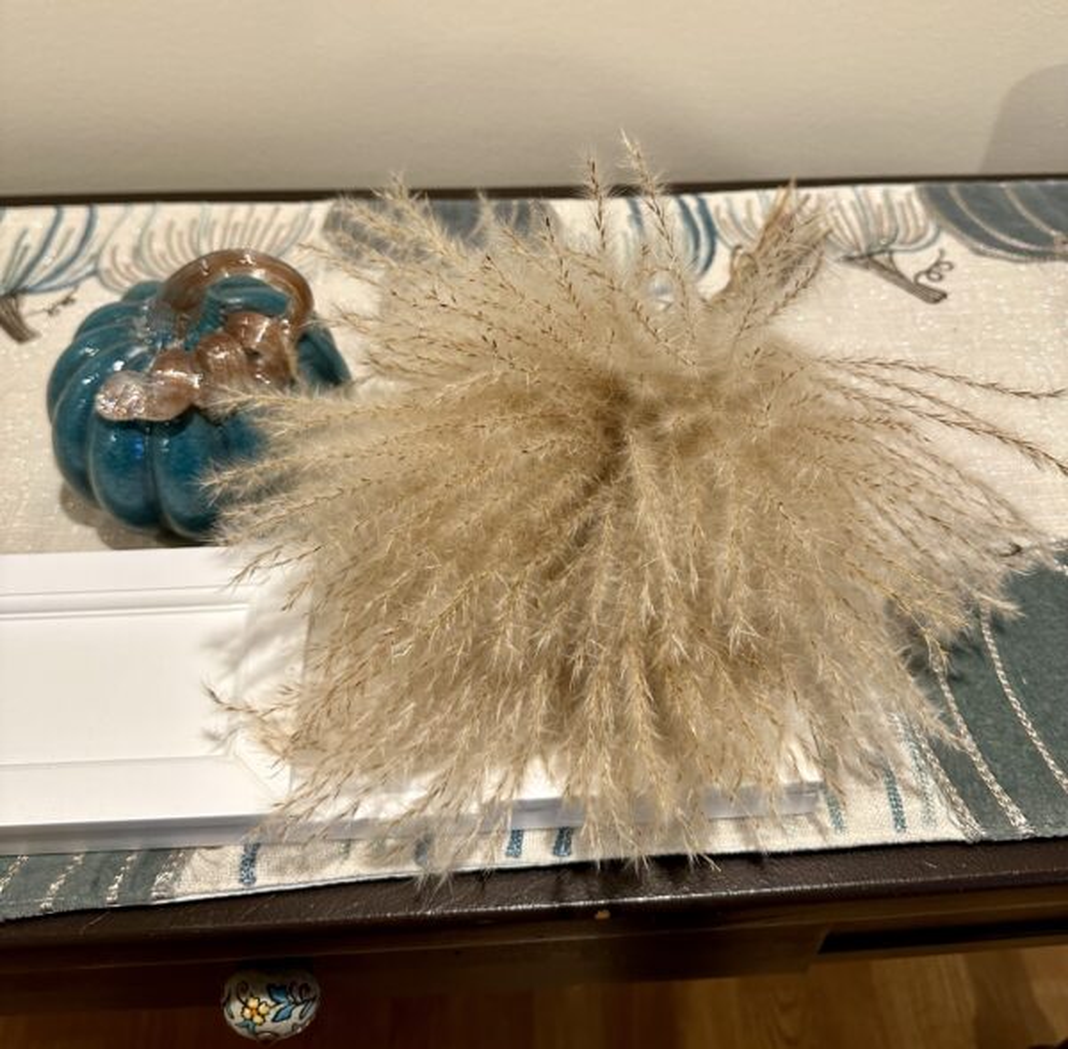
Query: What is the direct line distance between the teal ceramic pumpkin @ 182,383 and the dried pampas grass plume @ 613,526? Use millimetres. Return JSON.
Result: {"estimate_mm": 201}
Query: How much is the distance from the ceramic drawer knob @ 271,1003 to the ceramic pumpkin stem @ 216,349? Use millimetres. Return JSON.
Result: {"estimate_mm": 269}
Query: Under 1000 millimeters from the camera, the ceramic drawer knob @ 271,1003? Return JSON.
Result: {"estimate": true}
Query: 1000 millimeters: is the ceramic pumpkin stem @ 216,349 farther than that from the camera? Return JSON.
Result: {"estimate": false}
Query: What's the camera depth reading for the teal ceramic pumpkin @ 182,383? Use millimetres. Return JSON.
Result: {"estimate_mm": 610}
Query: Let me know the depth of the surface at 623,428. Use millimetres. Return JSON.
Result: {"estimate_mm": 553}
